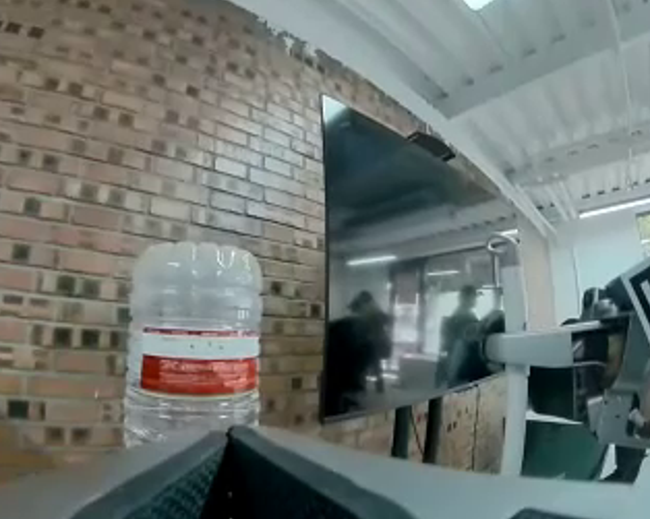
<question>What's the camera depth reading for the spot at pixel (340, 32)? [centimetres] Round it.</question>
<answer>From the lens, the spot at pixel (340, 32) is about 183 cm away.</answer>
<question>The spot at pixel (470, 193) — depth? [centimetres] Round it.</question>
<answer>The estimated depth of the spot at pixel (470, 193) from the camera is 119 cm.</answer>
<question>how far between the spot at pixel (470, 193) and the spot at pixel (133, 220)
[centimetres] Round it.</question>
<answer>The distance of the spot at pixel (470, 193) from the spot at pixel (133, 220) is about 117 cm.</answer>
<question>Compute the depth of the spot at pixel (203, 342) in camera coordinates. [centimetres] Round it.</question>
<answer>From where the picture was taken, the spot at pixel (203, 342) is about 44 cm away.</answer>
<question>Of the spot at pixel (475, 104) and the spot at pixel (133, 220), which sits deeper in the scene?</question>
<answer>In this photo, of the spot at pixel (475, 104) and the spot at pixel (133, 220), the more distant one is the spot at pixel (475, 104).</answer>
